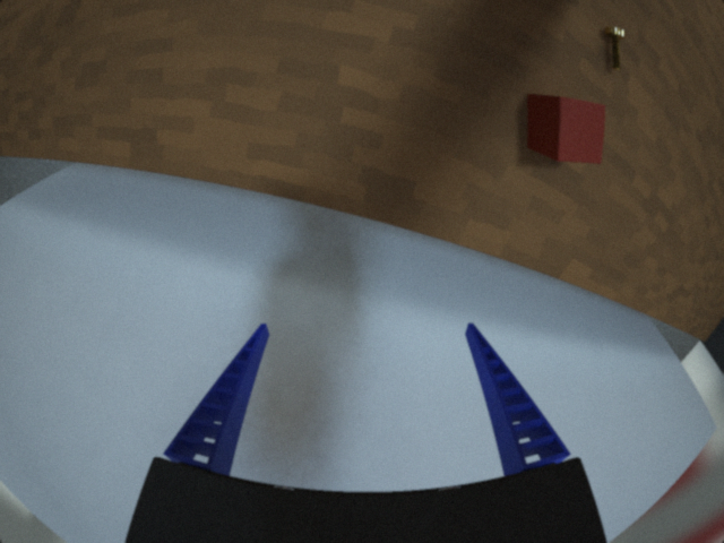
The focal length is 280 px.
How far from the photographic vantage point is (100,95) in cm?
14.6

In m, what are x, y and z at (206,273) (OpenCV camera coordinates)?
(-0.185, 0.002, 0.298)

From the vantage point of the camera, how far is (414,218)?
229mm

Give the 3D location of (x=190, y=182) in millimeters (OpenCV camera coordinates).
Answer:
(-349, -181, 478)

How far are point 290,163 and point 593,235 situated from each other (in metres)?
0.310

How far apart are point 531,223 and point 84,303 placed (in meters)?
0.465

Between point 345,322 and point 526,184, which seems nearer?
point 526,184

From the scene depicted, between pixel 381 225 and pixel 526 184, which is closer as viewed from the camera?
pixel 526 184

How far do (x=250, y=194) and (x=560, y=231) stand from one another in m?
0.506

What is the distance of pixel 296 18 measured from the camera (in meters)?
0.137

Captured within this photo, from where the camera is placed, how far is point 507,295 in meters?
0.461

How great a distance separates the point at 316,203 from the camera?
22.2cm

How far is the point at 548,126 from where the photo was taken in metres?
0.148

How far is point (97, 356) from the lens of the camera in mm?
165

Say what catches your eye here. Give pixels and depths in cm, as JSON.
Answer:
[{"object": "block", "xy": [566, 128], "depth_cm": 13.5}]

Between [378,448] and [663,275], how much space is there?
48.2 cm

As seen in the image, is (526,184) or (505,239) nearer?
(526,184)

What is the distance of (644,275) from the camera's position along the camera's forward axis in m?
0.256
